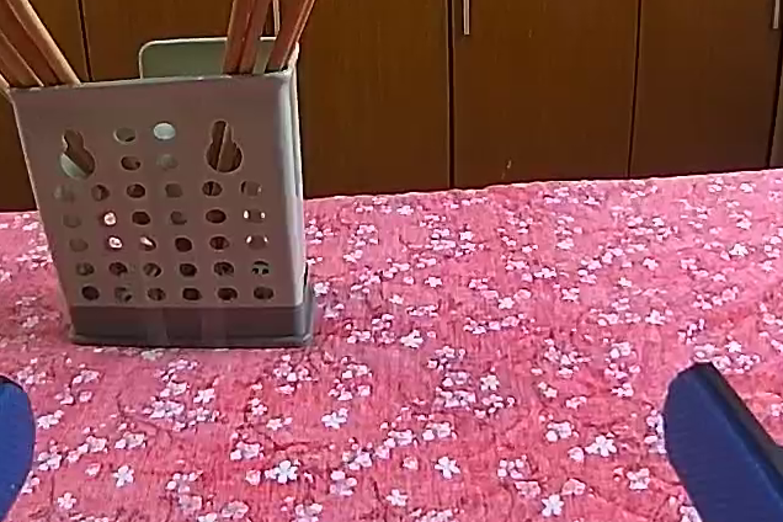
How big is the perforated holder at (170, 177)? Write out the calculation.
True span ≈ 15.3 cm
Edges: (150, 43), (172, 345)
Span in pixels = √((172 - 150)² + (345 - 43)²) = 303 px
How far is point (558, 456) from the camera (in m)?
0.285
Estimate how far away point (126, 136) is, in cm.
32.9
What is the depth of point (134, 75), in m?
1.526
